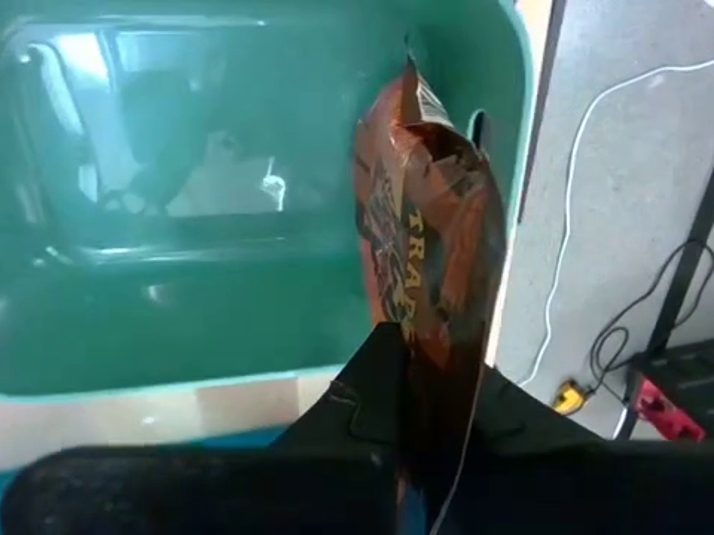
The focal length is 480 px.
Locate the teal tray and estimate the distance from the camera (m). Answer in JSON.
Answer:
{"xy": [192, 321], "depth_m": 0.156}

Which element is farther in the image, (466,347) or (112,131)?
(112,131)

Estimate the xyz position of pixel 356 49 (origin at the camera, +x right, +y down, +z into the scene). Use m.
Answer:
(0.000, -0.070, 0.155)

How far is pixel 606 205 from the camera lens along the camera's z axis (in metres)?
1.243

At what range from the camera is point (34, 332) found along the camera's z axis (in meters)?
0.143

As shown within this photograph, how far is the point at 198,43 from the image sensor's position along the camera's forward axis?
0.148 meters

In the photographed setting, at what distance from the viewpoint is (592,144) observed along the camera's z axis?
115.3cm

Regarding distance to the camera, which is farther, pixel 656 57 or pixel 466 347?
pixel 656 57

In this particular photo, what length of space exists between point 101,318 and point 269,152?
0.077m

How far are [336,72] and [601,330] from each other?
151.2 centimetres

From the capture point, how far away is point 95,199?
16.5 centimetres

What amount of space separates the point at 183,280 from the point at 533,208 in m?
1.159

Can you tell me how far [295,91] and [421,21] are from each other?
0.149 ft

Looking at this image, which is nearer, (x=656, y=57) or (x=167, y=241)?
(x=167, y=241)

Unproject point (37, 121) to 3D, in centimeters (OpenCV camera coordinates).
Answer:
(-9.9, -4.5, 15.1)

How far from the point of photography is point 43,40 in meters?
0.140

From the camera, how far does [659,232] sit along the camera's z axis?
131.8 centimetres

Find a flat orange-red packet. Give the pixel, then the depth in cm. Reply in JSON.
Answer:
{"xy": [426, 244], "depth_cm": 8.3}

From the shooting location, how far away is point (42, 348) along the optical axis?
13.9 centimetres
